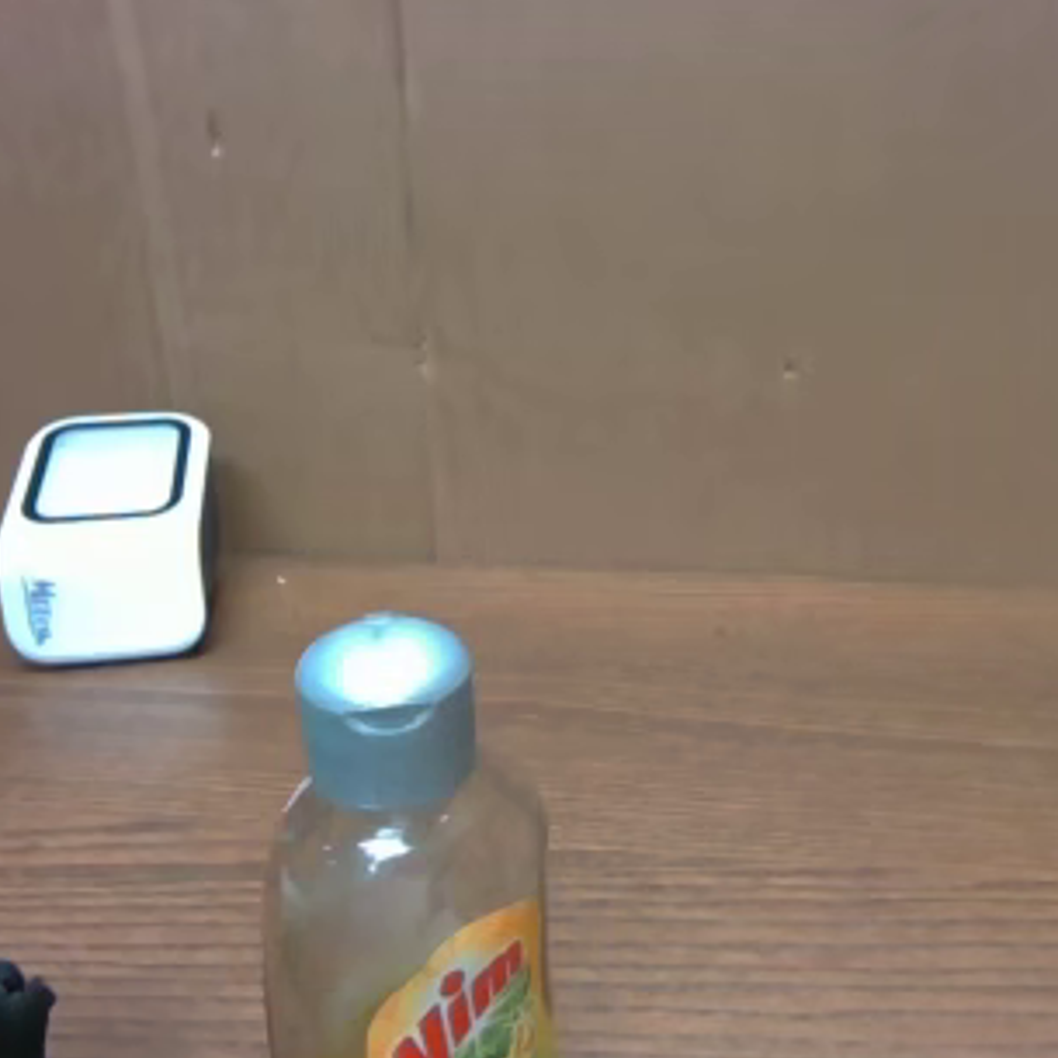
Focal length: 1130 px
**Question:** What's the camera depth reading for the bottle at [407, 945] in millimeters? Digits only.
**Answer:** 205

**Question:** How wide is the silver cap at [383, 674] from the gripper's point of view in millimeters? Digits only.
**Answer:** 29

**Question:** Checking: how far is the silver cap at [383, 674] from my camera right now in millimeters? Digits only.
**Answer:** 194

